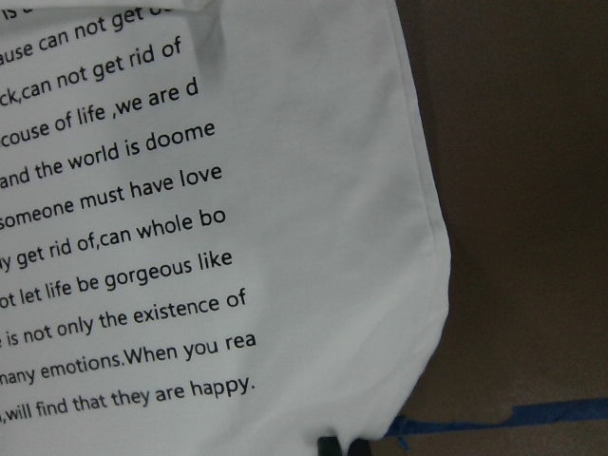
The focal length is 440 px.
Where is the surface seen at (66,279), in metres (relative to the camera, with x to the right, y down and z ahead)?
(-0.135, 0.030, 0.250)

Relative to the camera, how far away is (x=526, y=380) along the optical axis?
0.212m

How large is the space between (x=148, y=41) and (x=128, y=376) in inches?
7.23

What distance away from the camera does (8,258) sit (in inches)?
10.05

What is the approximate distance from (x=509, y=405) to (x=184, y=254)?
18.1 cm

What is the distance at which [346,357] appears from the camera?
22.0 centimetres

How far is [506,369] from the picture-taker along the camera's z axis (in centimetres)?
21.3

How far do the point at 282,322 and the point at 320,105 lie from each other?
0.112m

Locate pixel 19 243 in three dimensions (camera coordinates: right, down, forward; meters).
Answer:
(-0.165, 0.010, 0.253)

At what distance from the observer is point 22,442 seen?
0.864 ft

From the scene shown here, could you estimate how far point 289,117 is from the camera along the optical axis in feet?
0.726

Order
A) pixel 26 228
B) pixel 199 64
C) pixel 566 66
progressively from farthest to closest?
1. pixel 26 228
2. pixel 199 64
3. pixel 566 66

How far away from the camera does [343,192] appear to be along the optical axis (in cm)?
21.9

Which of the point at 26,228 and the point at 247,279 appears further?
the point at 26,228

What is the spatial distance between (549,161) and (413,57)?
0.261ft

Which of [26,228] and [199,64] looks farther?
[26,228]

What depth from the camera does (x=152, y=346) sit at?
9.58 inches

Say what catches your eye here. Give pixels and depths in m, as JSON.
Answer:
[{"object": "hem", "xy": [399, 409], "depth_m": 0.213}]
